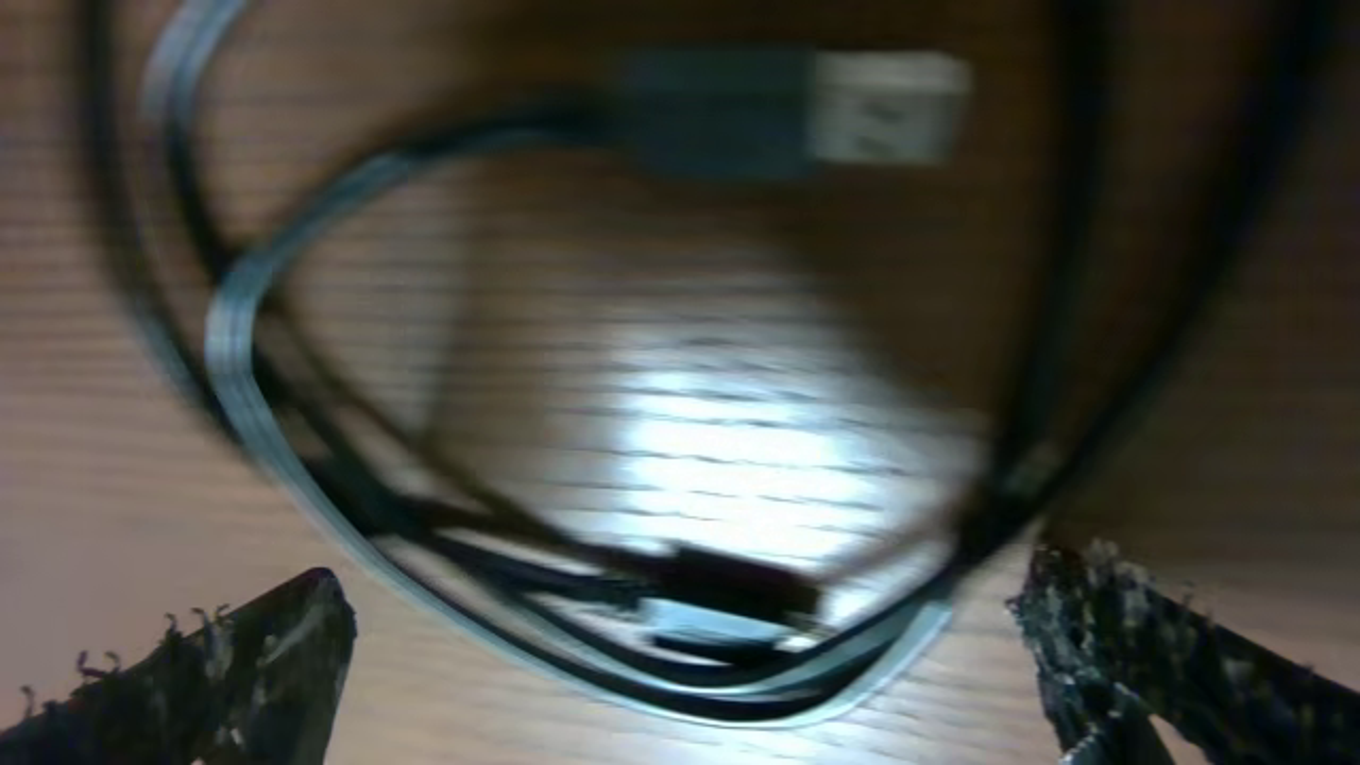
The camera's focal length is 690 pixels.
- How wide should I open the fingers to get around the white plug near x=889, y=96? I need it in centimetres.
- Roughly 1.1 centimetres.
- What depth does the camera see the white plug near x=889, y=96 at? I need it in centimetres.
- Around 7.5 centimetres.
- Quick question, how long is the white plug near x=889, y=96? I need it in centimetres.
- About 1.6 centimetres.
